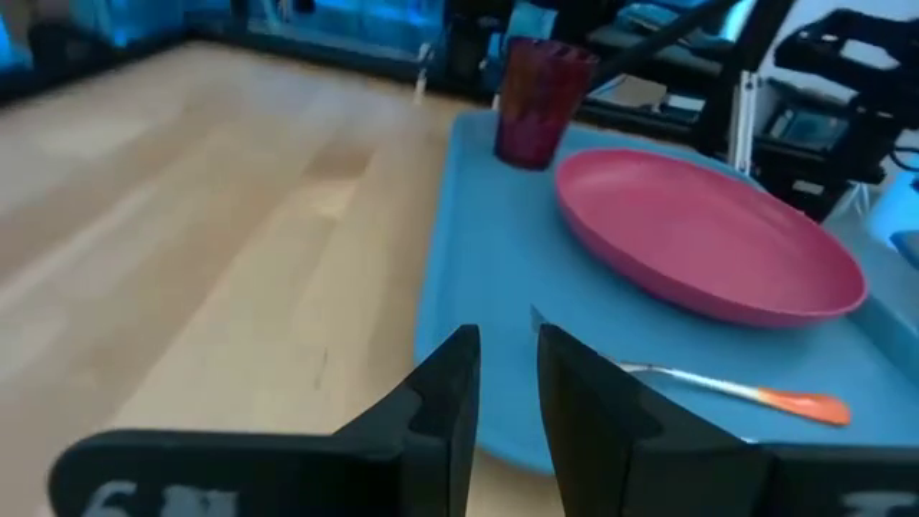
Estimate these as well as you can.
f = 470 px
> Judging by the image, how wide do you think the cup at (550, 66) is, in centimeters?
I'd put it at 7.3 cm.
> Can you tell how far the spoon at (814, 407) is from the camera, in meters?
Its depth is about 0.275 m.
